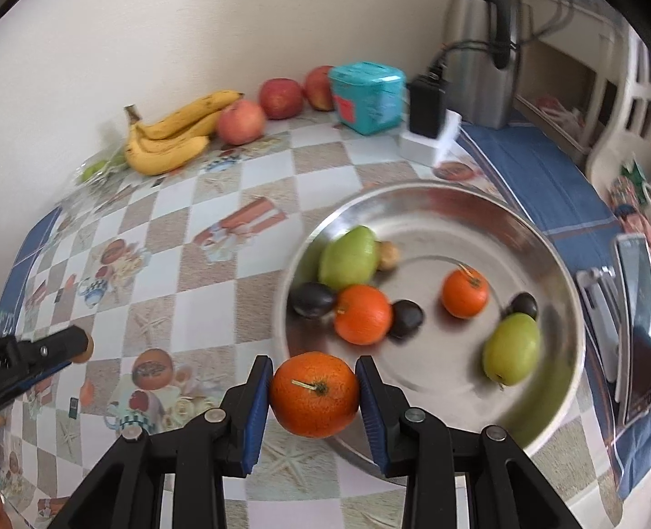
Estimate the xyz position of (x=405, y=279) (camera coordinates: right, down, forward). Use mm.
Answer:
(65, 12, 216)

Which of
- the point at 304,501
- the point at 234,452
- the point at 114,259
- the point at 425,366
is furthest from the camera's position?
the point at 114,259

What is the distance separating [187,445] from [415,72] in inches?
23.76

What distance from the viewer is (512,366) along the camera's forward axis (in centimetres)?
13.6

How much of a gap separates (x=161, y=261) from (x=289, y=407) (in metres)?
0.250

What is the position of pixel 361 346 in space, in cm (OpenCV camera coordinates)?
(2.6, 5.8, 19.1)

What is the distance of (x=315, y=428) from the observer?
0.091 metres

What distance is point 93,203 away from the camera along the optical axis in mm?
401

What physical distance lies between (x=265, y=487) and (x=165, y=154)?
0.442m

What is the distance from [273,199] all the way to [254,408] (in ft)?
0.796

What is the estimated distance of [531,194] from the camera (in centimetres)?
25.3

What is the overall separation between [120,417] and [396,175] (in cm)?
37.0

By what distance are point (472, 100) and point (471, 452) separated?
17.45 inches

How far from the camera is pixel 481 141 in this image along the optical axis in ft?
1.037

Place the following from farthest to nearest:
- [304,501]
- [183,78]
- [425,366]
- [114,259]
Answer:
1. [183,78]
2. [114,259]
3. [425,366]
4. [304,501]

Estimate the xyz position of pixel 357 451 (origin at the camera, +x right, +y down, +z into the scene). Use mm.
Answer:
(19, 100, 125)

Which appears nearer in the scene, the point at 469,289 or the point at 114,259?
the point at 469,289

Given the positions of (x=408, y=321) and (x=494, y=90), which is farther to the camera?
(x=494, y=90)

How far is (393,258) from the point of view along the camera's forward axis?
0.688 ft

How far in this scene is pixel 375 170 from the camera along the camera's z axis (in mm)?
295

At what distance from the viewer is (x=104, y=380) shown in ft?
0.643

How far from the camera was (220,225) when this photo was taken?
0.921 ft
